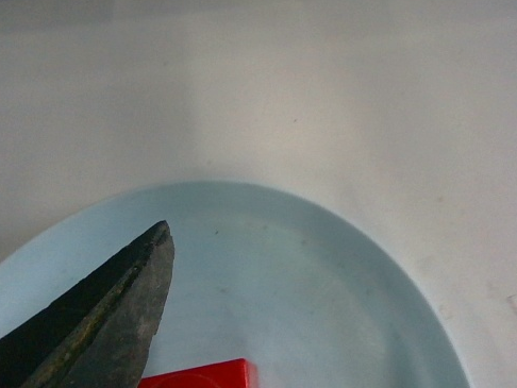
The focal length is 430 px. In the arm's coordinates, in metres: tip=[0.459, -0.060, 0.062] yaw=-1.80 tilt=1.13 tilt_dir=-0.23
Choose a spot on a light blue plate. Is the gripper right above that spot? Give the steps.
Light blue plate: pixel (282, 283)
Spot straight below the gripper: (335, 306)
Error right in the image: about -0.019 m
Error up in the image: about 0.008 m
Image right, in the arm's axes = (cos(yaw), sin(yaw)) = (cos(-1.80), sin(-1.80)) = (-0.227, -0.974)
Image up, in the arm's axes = (-sin(yaw), cos(yaw)) = (0.974, -0.227)
Move = error right * image right + error up * image up = -0.019 * (-0.227, -0.974) + 0.008 * (0.974, -0.227) = (0.012, 0.017) m
Goal = tip + move = (0.459, -0.060) + (0.012, 0.017) = (0.471, -0.043) m
Length of the move = sqrt(0.012^2 + 0.017^2) = 0.021 m
Lined up (within 0.02 m)? 0.021 >= 0.02, so no
